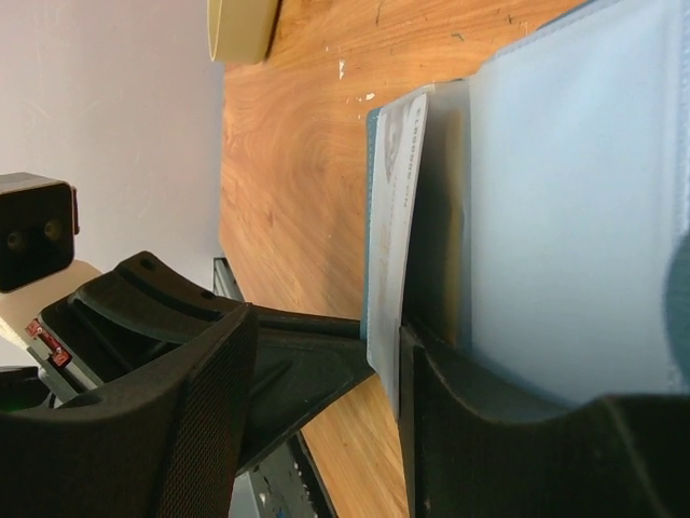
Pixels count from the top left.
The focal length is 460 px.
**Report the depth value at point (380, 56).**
The camera is 0.193 m from point (380, 56).

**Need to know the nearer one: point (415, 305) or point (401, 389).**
The nearer one is point (401, 389).

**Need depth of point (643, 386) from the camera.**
The depth is 0.074 m.

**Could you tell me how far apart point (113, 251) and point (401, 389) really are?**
About 0.693 m apart.

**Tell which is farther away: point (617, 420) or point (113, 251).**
Point (113, 251) is more distant.

